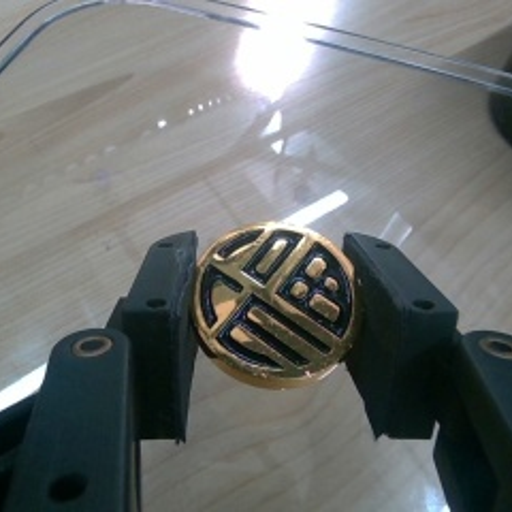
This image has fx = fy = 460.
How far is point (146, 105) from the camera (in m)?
0.232
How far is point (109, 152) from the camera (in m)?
0.215
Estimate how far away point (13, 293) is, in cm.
17.7
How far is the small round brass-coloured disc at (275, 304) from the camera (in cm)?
10.0
